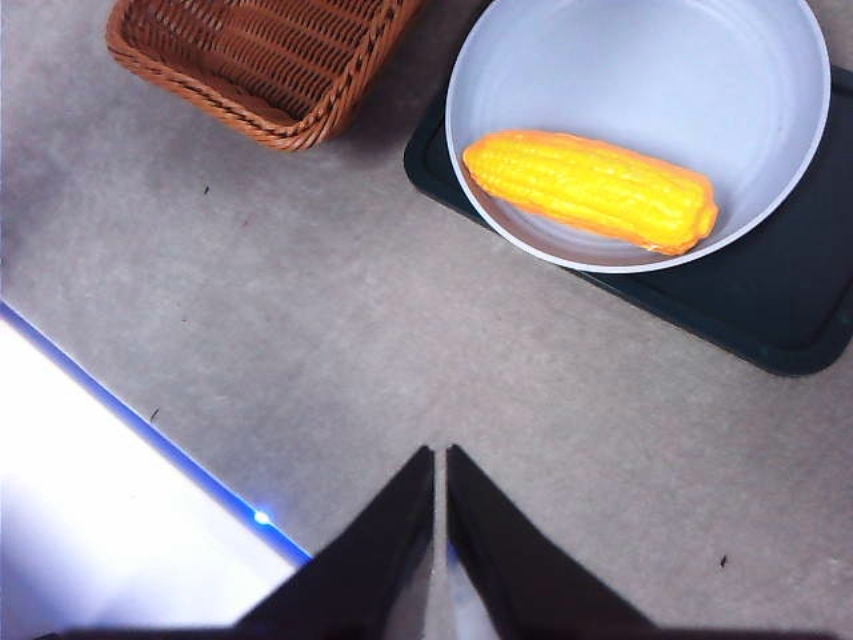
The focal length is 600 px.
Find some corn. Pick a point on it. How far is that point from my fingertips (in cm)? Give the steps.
Where the fingertips would meet: at (441, 462), depth ≈ 12.3 cm
Corn: at (587, 191), depth ≈ 30.6 cm
Forward = object depth − fingertip depth = 30.6 − 12.3 = 18.3 cm
Right of the fingertips ≈ 7.5 cm
Down from the fingertips ≈ -9.4 cm
Total distance = √(forward² + right² + down²) = √(18.3² + 7.5² + (-9.4)²) = 21.9 cm
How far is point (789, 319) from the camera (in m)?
0.306
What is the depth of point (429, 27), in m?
0.406
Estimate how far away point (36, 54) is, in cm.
50.0
